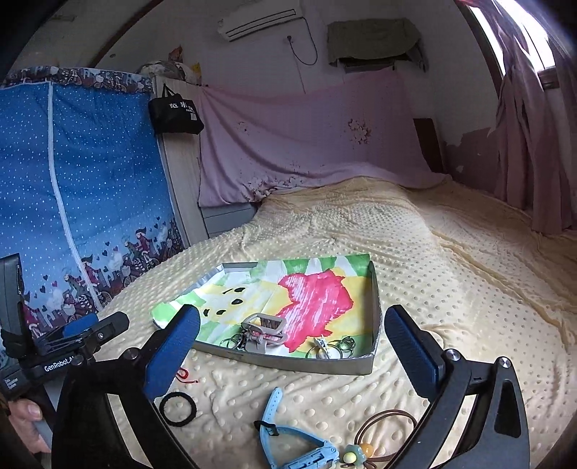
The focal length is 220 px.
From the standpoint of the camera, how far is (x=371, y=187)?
112.4 centimetres

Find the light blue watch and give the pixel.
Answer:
[288,438]

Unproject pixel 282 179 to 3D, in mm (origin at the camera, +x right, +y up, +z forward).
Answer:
(-47, 425, 1432)

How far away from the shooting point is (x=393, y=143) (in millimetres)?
1403

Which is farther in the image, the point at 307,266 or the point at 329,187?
the point at 329,187

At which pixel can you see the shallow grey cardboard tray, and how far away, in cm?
(288, 362), 22.2 cm

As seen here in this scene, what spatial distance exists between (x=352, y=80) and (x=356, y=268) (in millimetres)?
1701

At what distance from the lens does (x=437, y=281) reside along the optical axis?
0.325m

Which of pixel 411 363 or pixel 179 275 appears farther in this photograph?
pixel 179 275

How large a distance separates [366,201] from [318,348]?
83.3cm

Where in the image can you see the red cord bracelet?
(184,375)

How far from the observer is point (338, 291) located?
380 mm

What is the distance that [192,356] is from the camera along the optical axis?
265mm

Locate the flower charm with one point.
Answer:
(359, 452)

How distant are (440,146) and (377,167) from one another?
2.275 feet

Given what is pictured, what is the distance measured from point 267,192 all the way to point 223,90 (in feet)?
3.778

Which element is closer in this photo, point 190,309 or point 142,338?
point 190,309

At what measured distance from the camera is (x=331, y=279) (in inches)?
16.18

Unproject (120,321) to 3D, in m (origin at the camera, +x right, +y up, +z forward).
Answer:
(-0.149, -0.069, 0.144)

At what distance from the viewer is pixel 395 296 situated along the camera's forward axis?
32.7 centimetres

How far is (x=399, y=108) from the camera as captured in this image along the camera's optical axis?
1323 mm
